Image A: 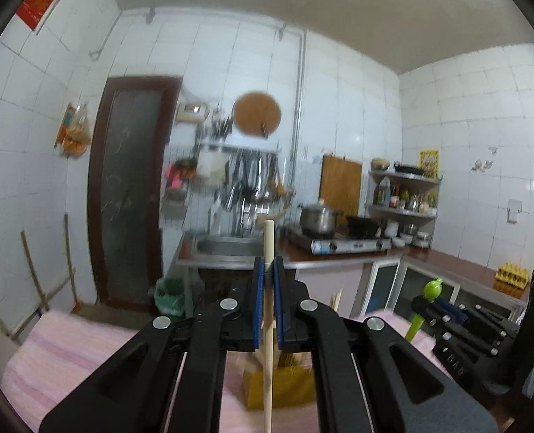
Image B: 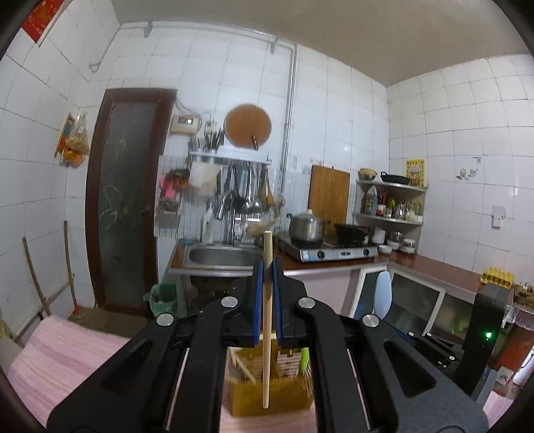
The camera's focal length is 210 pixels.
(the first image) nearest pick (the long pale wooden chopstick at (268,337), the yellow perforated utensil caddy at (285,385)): The long pale wooden chopstick.
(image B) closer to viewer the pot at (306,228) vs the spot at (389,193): The pot at (306,228).
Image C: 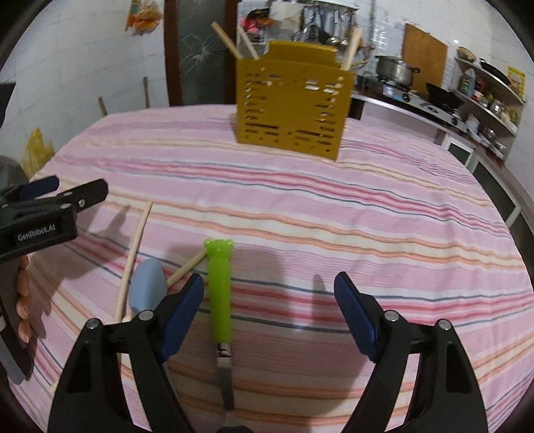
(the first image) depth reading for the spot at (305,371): 0.25 meters.
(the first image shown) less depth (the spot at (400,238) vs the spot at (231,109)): The spot at (231,109).
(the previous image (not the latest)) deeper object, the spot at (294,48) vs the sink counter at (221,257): The spot at (294,48).
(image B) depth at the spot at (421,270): 1.14 meters.
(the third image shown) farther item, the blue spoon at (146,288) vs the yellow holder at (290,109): The yellow holder.
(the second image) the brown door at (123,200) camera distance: 1.28 meters.
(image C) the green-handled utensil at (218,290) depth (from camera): 0.12 meters.
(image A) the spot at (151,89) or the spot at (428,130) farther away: The spot at (428,130).
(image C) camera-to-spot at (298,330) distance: 0.12 meters.
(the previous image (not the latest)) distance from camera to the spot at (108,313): 1.24 meters.
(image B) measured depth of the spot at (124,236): 1.31 meters.
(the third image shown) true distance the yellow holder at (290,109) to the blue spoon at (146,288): 0.26 meters.
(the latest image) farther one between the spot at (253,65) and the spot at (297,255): The spot at (253,65).
